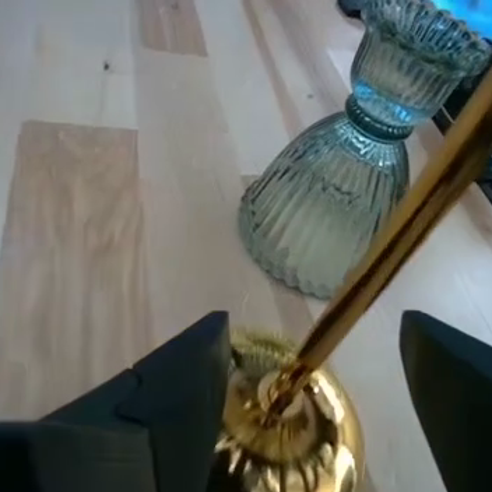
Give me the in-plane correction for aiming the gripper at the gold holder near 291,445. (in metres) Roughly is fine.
0.01 m left / 0.04 m down
